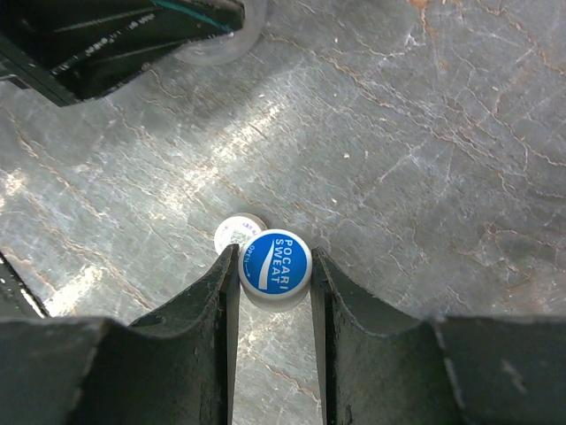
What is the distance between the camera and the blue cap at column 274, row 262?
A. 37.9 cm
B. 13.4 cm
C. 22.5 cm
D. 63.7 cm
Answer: B. 13.4 cm
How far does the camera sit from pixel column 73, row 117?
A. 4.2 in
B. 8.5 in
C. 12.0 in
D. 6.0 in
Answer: B. 8.5 in
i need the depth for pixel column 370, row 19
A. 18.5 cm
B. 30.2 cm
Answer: A. 18.5 cm
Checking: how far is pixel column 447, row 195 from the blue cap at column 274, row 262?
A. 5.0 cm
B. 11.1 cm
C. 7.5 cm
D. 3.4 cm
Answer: B. 11.1 cm
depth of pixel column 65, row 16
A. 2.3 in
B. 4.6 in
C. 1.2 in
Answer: B. 4.6 in
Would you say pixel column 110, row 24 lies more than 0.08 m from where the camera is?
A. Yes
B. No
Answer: A. Yes
